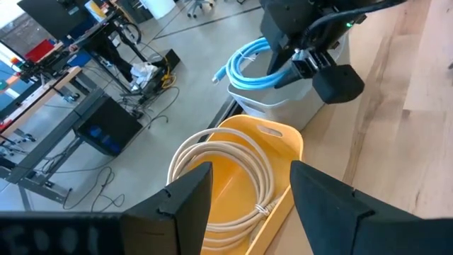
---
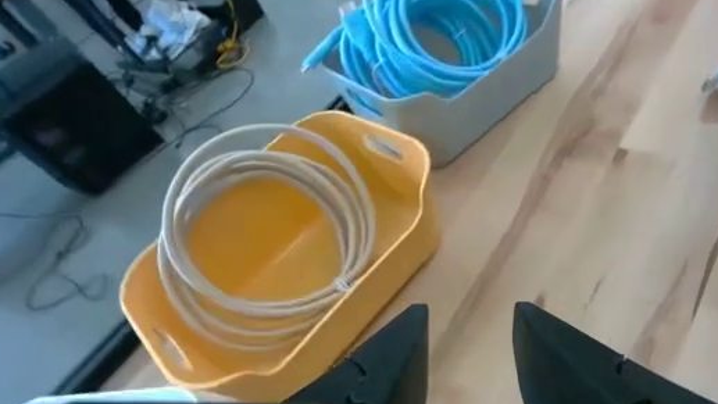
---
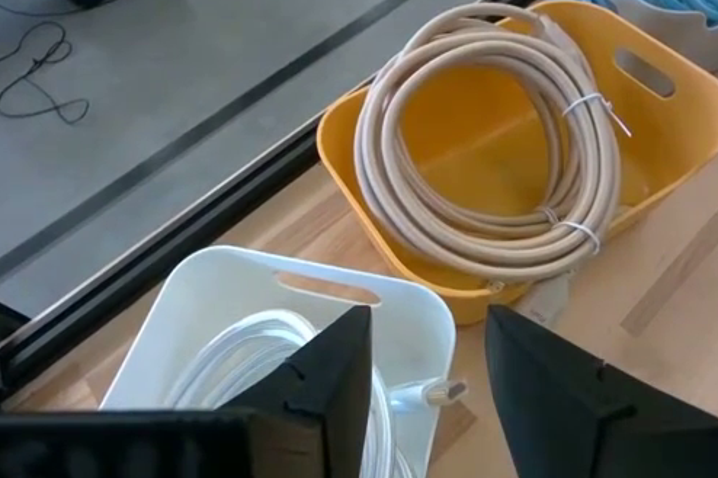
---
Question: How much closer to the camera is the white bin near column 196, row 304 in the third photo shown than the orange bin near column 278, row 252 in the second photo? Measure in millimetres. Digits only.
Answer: 153

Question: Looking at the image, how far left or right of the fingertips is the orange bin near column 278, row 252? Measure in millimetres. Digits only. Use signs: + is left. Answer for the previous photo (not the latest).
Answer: +137

